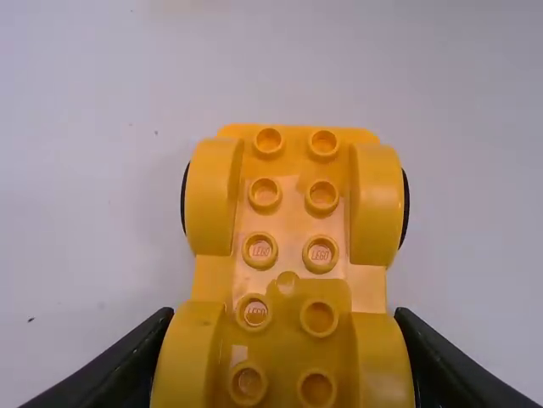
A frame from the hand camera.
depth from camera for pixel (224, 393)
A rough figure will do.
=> Roughly 8 cm.
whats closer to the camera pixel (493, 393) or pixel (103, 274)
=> Pixel (493, 393) is closest.
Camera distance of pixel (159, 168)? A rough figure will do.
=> Its depth is about 12 cm.
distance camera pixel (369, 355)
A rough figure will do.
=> I'd estimate 7 cm.
